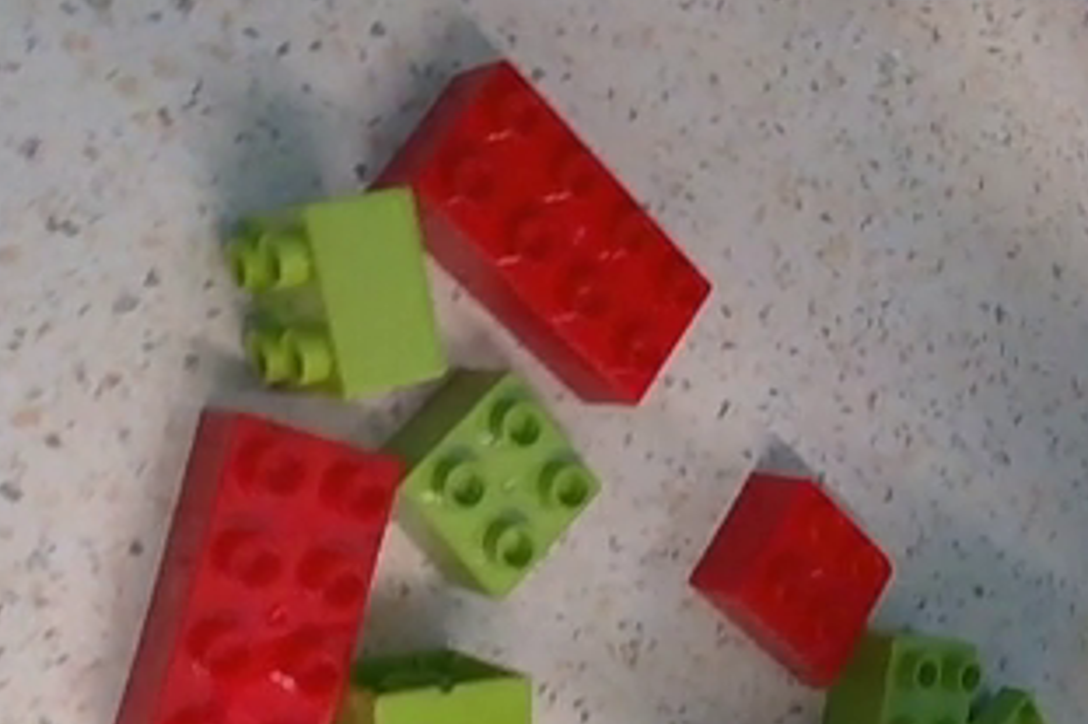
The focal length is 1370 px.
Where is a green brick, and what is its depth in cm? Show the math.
Pixel: (495, 491)
Edges: (420, 413), (551, 544)
Apparent size = sqrt((551 - 420)^2 + (544 - 413)^2) = 185 px
Physical size ≈ 3.5 cm
Distance from the camera = focal length * physical size / apparent size = 1370 * 3.5 / 185 = 25.9 cm
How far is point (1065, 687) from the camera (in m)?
0.398
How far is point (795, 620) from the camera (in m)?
0.308
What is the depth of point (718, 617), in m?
0.316
